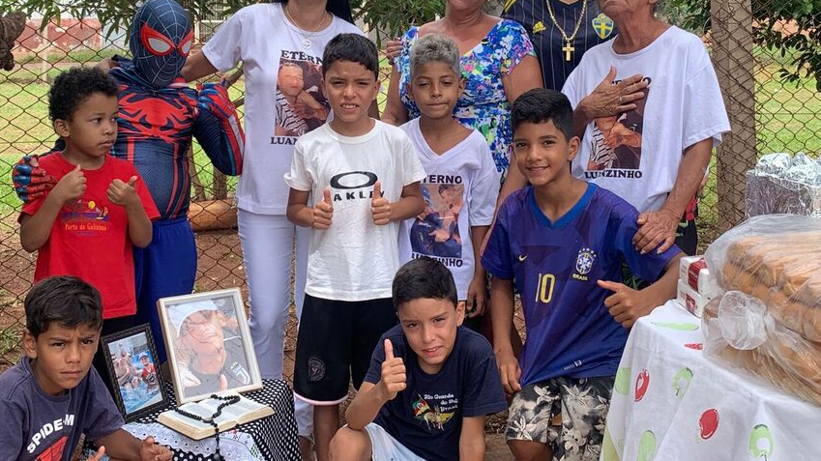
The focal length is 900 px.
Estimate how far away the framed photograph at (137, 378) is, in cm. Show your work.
Opposite edges: (122, 331), (143, 417)
Physical size ≈ 29.5 cm
Size in the image = √((143 - 122)² + (417 - 331)²) = 89 px
Distance from the camera = focal length · physical size / size in the image = 900 · 29.5 / 89 = 298.3 cm
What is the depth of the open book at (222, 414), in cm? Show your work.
Opposite edges: (156, 419), (274, 411)
Physical size ≈ 37.9 cm
Size in the image = √((274 - 156)² + (419 - 411)²) = 118 px
Distance from the camera = focal length · physical size / size in the image = 900 · 37.9 / 118 = 289.1 cm
